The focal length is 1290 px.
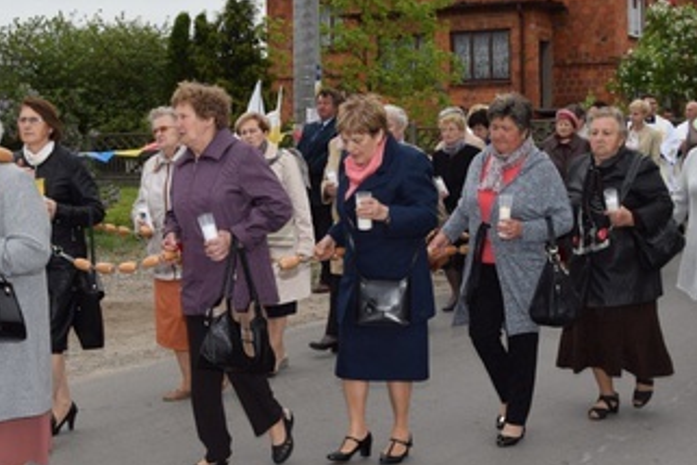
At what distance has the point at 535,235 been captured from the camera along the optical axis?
6885 mm

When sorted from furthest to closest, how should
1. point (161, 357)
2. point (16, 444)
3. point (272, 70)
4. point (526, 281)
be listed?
point (272, 70), point (161, 357), point (526, 281), point (16, 444)

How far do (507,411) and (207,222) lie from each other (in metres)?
2.10

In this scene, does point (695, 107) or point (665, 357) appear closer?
point (665, 357)

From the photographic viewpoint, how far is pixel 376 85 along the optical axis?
27.6m

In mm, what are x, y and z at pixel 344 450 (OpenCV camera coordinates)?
(-23, 1153, 6826)

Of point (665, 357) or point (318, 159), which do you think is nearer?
point (665, 357)

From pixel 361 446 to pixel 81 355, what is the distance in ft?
14.5

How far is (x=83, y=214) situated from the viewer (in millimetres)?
7358

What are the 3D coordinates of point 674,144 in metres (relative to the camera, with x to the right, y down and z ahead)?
(4.01, -1.08, 15.89)

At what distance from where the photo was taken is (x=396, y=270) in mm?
6644

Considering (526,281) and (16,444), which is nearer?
(16,444)

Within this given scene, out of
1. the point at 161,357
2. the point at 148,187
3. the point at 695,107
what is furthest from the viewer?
the point at 695,107

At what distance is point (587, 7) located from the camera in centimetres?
4395

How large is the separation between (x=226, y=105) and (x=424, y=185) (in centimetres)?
110

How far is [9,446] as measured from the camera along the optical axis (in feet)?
18.7

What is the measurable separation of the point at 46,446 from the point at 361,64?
23.3 metres

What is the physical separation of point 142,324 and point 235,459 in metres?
5.53

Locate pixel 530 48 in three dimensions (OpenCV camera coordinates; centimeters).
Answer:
(607, -610, 4286)

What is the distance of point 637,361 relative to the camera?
7.81 meters

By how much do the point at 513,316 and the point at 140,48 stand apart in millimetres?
49922

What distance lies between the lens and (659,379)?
9.00 metres

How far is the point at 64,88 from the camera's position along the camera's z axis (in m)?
51.8
